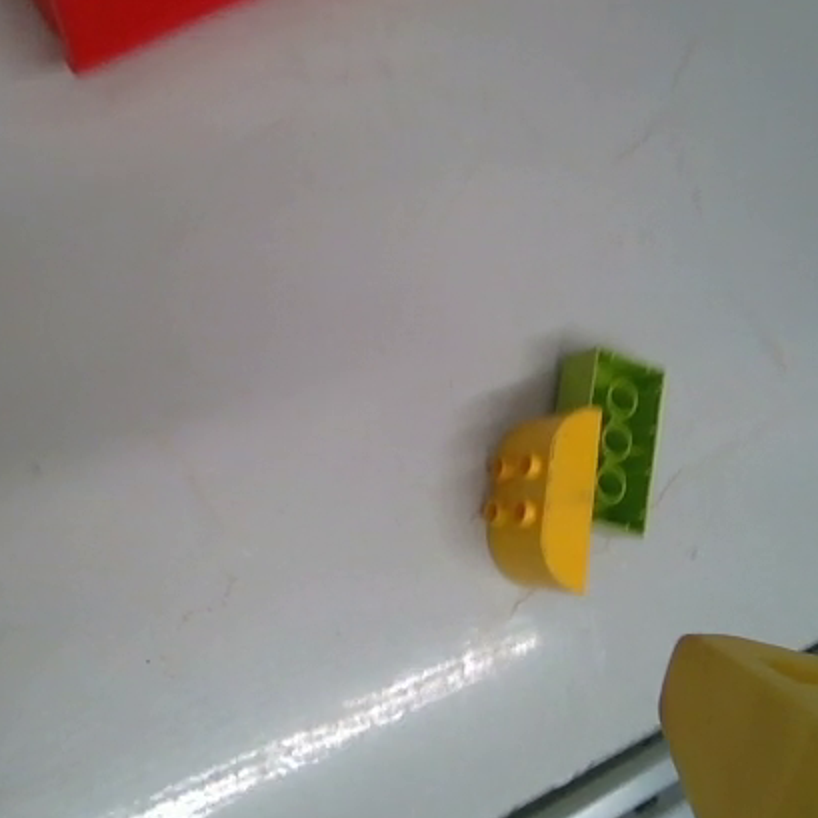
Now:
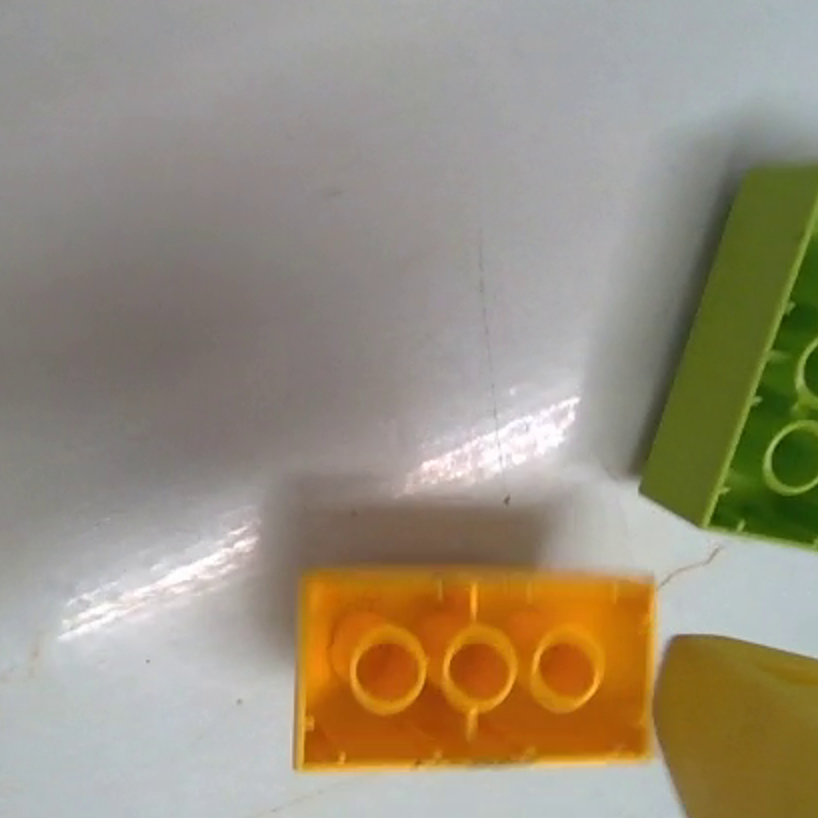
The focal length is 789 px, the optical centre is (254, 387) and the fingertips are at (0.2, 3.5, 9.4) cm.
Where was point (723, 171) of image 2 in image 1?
[553, 357]
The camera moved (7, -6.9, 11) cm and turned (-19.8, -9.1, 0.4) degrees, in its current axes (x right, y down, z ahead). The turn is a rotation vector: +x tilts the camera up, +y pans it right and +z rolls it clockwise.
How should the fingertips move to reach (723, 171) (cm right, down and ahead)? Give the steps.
Match in image 1: (553, 357)
Lens distortion: small
Without the rotation = (553, 357) rotated by (19.8, 9.1, -0.4) degrees = (739, 50)
Parallax in y = 50 - 171 = -121 px
Pixels from centre = 50 - 387 = -337 px
Depth = (focal length · move down - pixels from centre · move ahead) / parallax = (789 · (-6.9) - (-337) · 11) / (-121) = (-5444.1 - (-3707)) / (-121) = -1737.1 / (-121) = 14.4 cm
Right of the camera = (x - centre x) · depth / focal length = (723 - 254) · 14.4 / 789 = 8.6 cm
Down from the camera = (y - centre y) · depth / focal length = (171 - 387) · 14.4 / 789 = -3.9 cm
From the fingertips = (right, down, depth) - fingertips = (8.6, -3.9, 14.4) - (0.2, 3.5, 9.4) = (8.4, -7.4, 5.0) cm
Between the fingers? no
